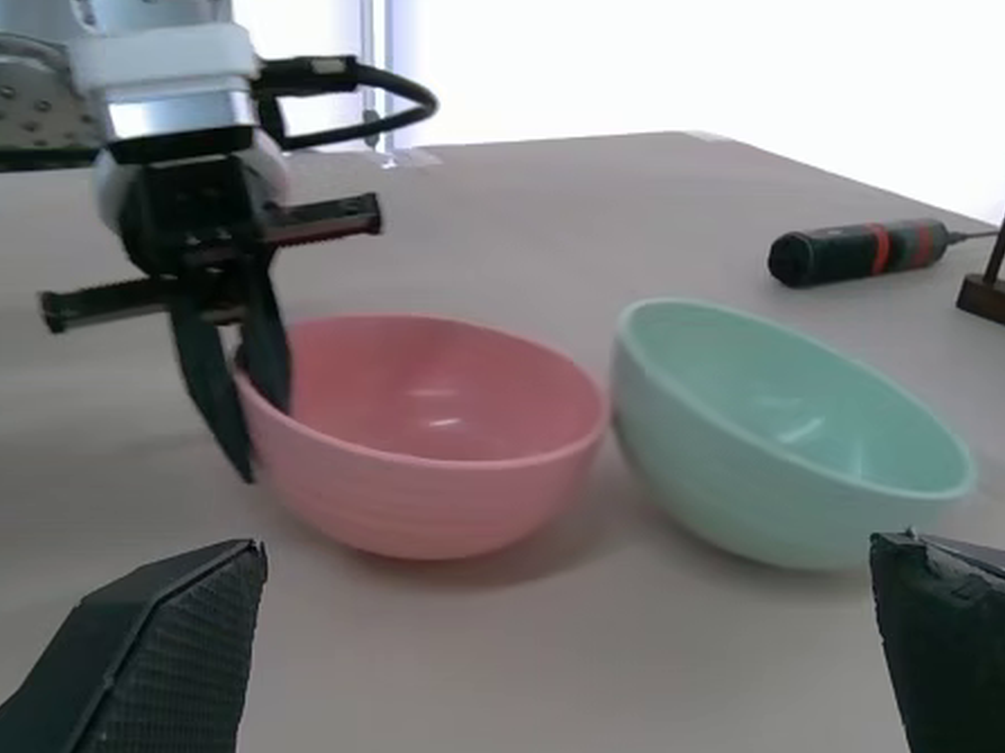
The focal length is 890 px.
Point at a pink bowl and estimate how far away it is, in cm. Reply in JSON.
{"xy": [439, 437], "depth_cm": 36.0}
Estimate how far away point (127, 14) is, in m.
0.300
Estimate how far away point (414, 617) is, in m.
0.286
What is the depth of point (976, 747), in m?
0.077
